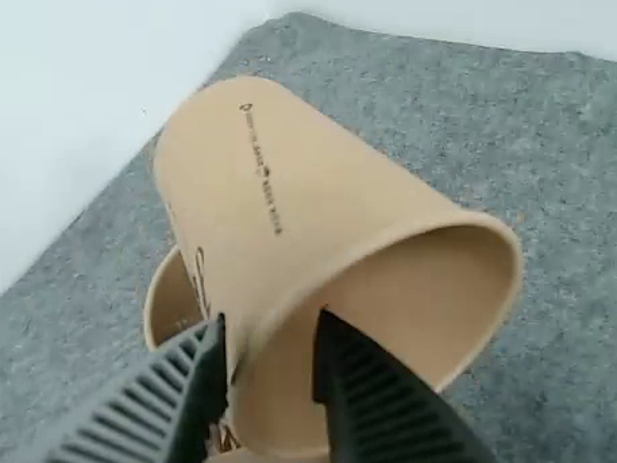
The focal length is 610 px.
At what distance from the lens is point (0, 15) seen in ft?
1.30

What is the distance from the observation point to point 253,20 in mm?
624

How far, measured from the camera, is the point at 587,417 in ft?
1.06

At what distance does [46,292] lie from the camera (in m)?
0.44

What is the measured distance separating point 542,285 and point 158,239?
26.6 centimetres

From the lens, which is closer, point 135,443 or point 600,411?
point 135,443

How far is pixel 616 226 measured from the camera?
39.3cm

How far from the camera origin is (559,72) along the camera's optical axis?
489 millimetres

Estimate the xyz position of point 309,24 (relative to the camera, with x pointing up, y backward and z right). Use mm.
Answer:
(204, -602, 1)

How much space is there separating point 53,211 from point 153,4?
19.2 cm

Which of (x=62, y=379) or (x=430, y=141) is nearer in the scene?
(x=62, y=379)

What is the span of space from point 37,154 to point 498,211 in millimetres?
334

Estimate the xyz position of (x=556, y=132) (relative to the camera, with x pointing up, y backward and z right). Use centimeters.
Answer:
(7.1, -45.0, 17.9)

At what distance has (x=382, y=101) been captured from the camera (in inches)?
20.06

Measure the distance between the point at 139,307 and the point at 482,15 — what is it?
0.37 meters

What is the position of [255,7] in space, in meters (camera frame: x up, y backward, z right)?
(0.230, -0.622, -0.054)

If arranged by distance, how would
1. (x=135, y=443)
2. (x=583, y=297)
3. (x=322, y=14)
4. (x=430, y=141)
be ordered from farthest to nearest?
1. (x=322, y=14)
2. (x=430, y=141)
3. (x=583, y=297)
4. (x=135, y=443)

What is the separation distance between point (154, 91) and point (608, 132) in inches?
14.35

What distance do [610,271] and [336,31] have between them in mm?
339

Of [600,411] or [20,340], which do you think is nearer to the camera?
[600,411]

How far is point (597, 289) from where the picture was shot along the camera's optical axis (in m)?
0.37

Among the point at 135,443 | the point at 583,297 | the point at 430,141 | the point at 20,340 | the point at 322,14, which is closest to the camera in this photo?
the point at 135,443

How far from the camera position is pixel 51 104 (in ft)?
1.47
